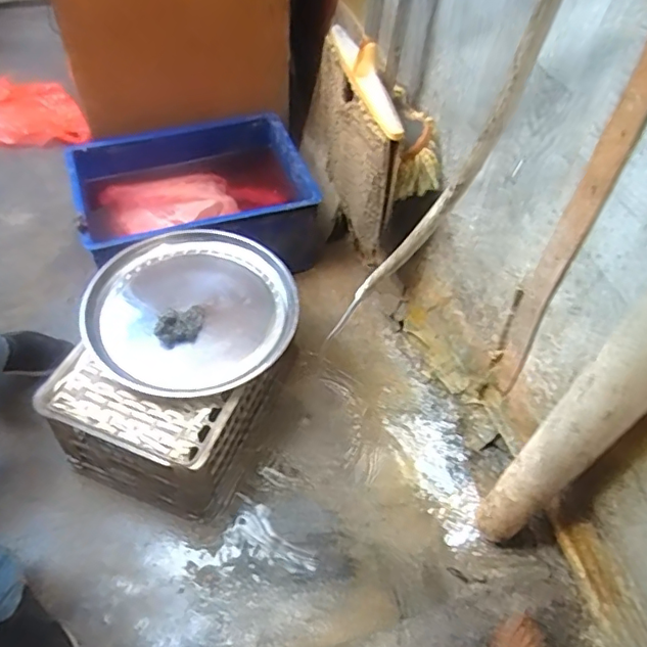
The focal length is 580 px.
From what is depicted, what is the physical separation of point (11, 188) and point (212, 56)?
766mm

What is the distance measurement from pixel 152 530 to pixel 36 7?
193.9 cm

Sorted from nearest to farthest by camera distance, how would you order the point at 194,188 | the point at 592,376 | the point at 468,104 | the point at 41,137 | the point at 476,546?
the point at 592,376 < the point at 468,104 < the point at 476,546 < the point at 194,188 < the point at 41,137

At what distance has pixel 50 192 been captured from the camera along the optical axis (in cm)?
166.0

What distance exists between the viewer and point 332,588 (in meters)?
1.022

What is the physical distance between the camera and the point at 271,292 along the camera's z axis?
1136mm

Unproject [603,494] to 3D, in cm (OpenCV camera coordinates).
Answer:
(38.2, 23.3, 79.3)

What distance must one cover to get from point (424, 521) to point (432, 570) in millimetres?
87

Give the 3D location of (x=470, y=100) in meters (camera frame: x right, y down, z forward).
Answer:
(0.225, -0.340, 0.888)

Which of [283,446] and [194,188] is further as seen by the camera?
[194,188]

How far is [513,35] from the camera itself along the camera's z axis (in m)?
0.784

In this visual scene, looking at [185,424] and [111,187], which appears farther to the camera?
[111,187]

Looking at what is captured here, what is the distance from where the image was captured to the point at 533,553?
1.004 metres

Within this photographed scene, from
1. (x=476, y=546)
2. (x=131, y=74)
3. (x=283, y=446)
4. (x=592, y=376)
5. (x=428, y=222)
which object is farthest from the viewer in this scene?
(x=131, y=74)

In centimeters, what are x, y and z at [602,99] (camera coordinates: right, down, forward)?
(31.3, -25.1, 65.3)

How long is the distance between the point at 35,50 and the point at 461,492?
7.214 feet

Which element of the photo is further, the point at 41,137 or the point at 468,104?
the point at 41,137

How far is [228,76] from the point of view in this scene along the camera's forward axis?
1390mm

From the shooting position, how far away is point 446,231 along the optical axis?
3.486 feet

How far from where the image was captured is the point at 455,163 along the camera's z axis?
3.320 ft

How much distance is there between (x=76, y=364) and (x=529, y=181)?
2.571 feet

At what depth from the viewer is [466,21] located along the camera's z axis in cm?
87.1

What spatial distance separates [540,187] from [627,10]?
0.240 m
